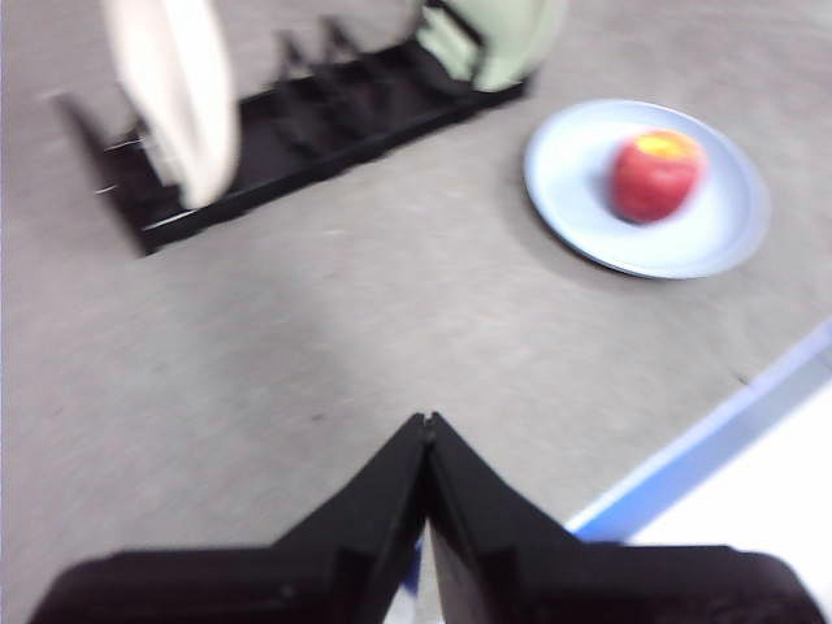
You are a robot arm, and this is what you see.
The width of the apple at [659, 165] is 64 millimeters.
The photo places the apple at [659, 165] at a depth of 469 millimeters.
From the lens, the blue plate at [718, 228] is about 513 millimeters away.
